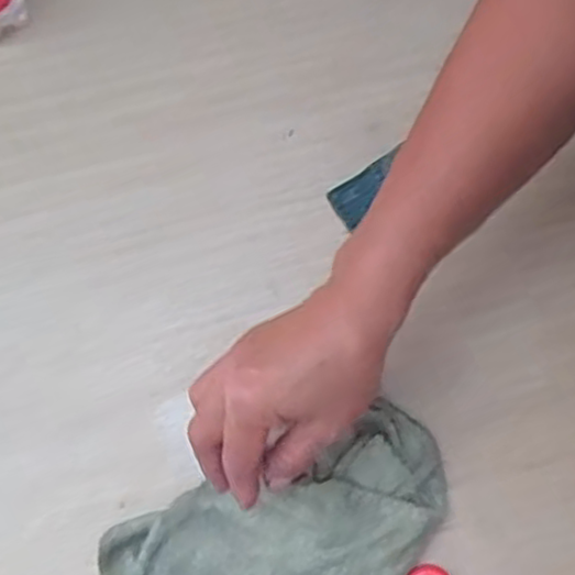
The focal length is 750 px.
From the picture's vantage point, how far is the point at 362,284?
13.50 inches

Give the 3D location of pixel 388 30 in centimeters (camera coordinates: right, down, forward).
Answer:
(7.5, -19.0, 54.2)

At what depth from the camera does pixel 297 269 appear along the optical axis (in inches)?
19.70

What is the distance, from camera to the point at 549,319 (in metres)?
0.473

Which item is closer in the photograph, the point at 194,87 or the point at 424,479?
the point at 424,479

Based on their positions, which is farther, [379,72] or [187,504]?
[379,72]

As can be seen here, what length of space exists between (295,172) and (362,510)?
0.226 m

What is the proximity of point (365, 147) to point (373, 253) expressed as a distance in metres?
0.188

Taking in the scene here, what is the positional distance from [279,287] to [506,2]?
240mm

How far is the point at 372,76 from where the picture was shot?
0.533 meters

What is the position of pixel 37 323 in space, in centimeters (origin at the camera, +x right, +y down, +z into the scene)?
(-16.2, 2.3, 50.5)

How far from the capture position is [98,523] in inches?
18.55

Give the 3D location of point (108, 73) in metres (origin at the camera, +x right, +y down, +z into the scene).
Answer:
(-0.131, -0.158, 0.553)

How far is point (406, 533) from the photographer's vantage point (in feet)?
1.403

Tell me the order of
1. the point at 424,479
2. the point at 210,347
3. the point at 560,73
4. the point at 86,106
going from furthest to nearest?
the point at 86,106
the point at 210,347
the point at 424,479
the point at 560,73

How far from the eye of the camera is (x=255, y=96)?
0.535 metres

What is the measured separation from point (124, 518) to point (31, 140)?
26.3 centimetres

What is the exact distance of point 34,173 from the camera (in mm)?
530

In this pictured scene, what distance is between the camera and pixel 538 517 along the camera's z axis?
44.5cm

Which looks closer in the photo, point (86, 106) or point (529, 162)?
point (529, 162)

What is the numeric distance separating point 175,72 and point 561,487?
381 millimetres

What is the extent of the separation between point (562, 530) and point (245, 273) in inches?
9.92

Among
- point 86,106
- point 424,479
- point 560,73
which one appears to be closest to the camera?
point 560,73
